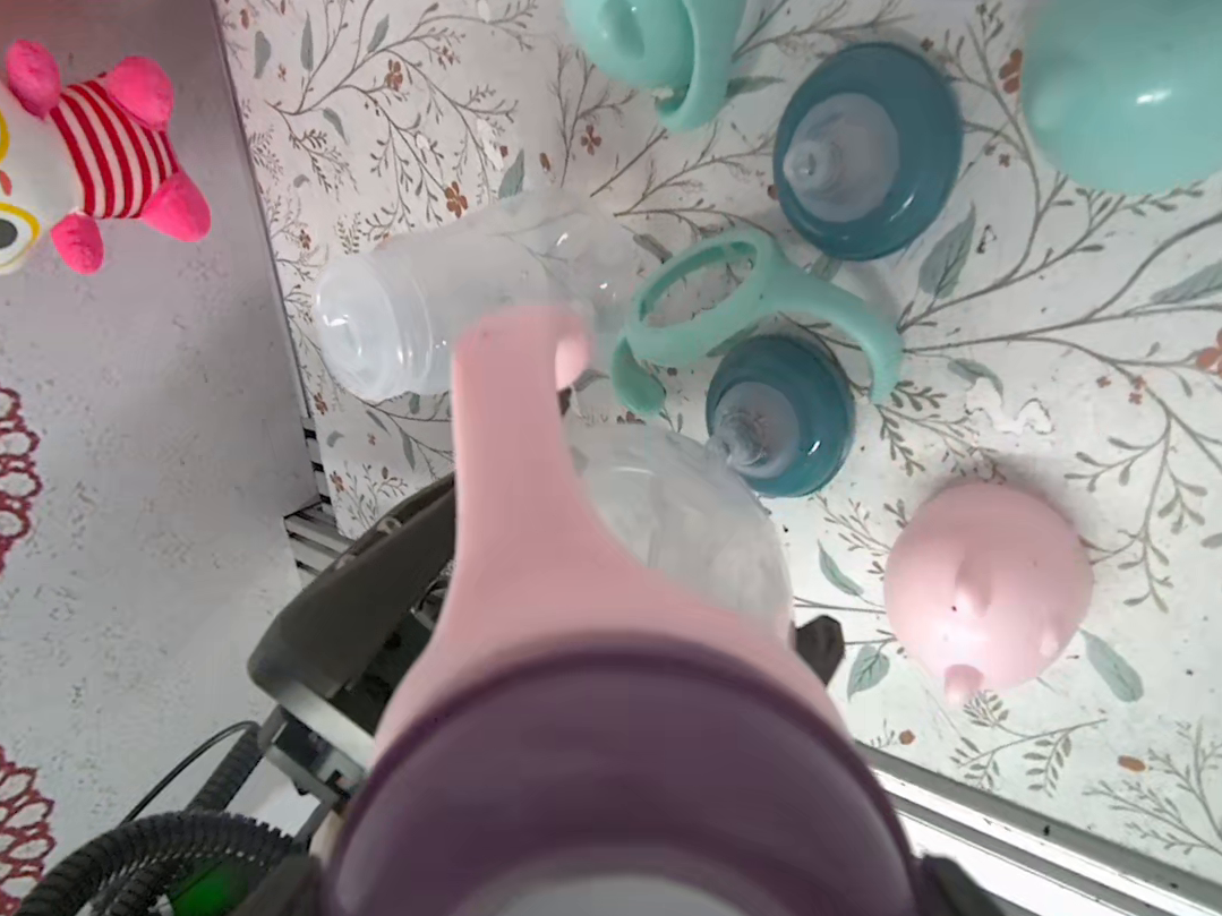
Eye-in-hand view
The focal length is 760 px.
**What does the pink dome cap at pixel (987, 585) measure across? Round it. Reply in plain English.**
The breadth of the pink dome cap at pixel (987, 585) is about 0.07 m.

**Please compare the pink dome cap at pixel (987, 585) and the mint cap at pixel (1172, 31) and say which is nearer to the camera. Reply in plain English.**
Of the pink dome cap at pixel (987, 585) and the mint cap at pixel (1172, 31), the shallower in depth is the mint cap.

